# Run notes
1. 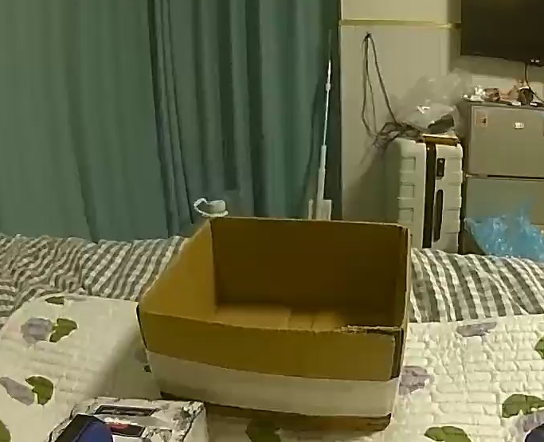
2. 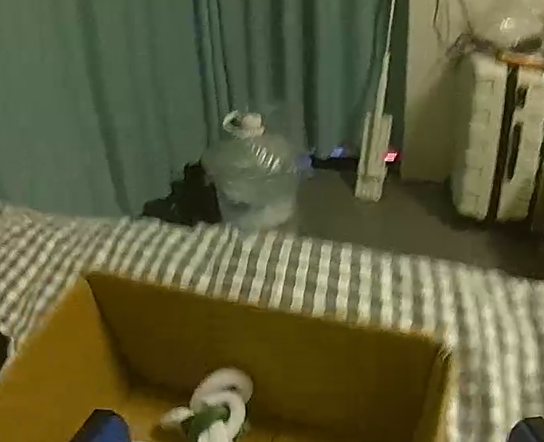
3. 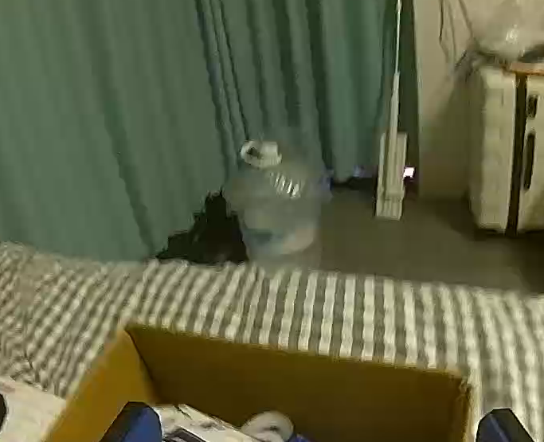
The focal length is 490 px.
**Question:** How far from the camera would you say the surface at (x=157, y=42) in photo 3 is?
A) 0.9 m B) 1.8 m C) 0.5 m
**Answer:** B)

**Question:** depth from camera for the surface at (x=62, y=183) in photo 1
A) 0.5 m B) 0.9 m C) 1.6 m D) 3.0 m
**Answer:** C)

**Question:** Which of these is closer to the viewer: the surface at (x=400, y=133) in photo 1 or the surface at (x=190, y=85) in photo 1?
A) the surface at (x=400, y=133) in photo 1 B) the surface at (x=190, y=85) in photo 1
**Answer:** A)

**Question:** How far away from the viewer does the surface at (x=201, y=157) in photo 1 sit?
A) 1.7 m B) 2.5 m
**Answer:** B)

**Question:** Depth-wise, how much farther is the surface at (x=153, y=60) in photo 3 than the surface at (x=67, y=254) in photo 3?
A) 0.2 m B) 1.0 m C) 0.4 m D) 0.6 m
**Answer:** C)

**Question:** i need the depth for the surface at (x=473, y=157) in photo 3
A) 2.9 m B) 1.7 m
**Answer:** B)

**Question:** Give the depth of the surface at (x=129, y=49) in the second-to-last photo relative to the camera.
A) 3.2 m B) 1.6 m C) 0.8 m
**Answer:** B)

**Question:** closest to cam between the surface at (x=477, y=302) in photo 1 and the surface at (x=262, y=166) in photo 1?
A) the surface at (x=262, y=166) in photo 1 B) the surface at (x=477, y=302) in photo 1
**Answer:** B)

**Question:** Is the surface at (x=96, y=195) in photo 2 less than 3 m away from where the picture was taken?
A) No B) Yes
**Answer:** B)

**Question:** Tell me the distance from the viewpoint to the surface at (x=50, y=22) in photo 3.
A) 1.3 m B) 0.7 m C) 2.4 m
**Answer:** A)

